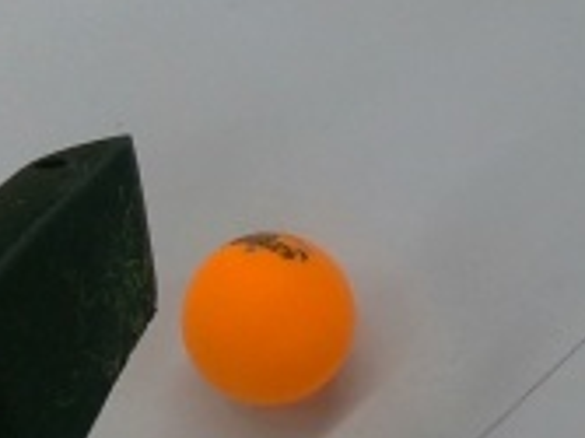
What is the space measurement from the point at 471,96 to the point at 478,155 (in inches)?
0.93

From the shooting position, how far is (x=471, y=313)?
0.199 m

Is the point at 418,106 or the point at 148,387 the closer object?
the point at 148,387

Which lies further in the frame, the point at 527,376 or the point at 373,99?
the point at 373,99

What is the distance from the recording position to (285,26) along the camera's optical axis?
0.856 ft

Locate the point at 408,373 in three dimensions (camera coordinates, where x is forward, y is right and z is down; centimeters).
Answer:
(19.2, 3.0, 3.9)

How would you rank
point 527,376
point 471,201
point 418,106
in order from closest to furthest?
point 527,376, point 471,201, point 418,106

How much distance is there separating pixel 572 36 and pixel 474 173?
0.231ft

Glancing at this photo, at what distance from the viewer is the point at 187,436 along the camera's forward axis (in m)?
0.188

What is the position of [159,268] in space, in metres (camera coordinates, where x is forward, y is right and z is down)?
(0.214, -0.035, 0.013)

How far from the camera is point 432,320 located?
198mm

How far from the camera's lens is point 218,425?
189mm

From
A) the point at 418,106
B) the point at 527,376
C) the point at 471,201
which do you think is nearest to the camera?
the point at 527,376

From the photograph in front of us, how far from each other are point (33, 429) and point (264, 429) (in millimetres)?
116

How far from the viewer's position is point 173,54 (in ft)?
0.841

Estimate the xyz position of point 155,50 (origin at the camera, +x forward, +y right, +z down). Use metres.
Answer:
(0.258, -0.042, -0.054)

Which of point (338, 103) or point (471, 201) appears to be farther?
point (338, 103)

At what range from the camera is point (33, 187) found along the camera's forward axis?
0.087 metres

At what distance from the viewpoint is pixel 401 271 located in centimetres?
20.7

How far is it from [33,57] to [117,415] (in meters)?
0.125

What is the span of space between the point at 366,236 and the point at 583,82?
9.4 centimetres

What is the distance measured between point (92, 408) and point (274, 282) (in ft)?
0.265

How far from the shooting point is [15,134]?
0.242 meters
